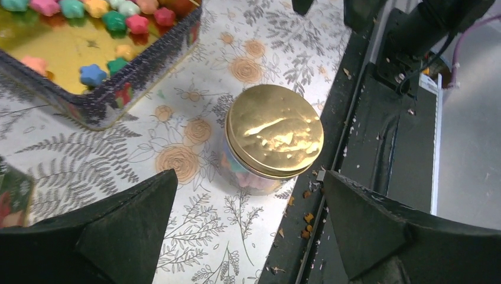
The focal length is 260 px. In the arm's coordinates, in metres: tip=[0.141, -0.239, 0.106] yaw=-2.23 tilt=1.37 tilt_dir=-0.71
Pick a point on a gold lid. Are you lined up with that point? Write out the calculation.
Gold lid: pixel (273, 124)
Going straight down, the gripper lands at: (221, 213)
Offset right in the image ≈ 0.028 m
Offset up in the image ≈ 0.058 m
Image right, in the arm's axes = (cos(yaw), sin(yaw)) = (cos(-2.23), sin(-2.23)) = (-0.612, -0.790)
Image up, in the arm's axes = (-sin(yaw), cos(yaw)) = (0.790, -0.612)
Move = offset right × image right + offset up × image up = 0.028 × (-0.612, -0.790) + 0.058 × (0.790, -0.612) = (0.029, -0.058) m
Goal = tip + move = (0.141, -0.239) + (0.029, -0.058) = (0.170, -0.297) m
Distance to move = √(0.029² + (-0.058)²) = 0.065 m
Lined up (within 0.02 m)? 0.065 ≥ 0.02, so no
